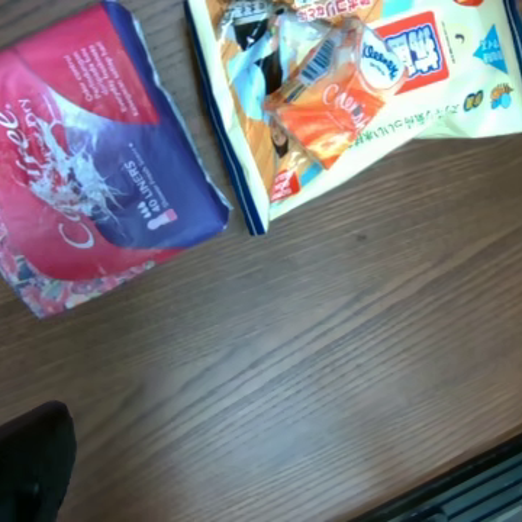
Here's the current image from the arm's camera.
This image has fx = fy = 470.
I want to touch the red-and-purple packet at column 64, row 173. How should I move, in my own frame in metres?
Looks like 0.126 metres to the left, 0.008 metres up and 0.163 metres forward.
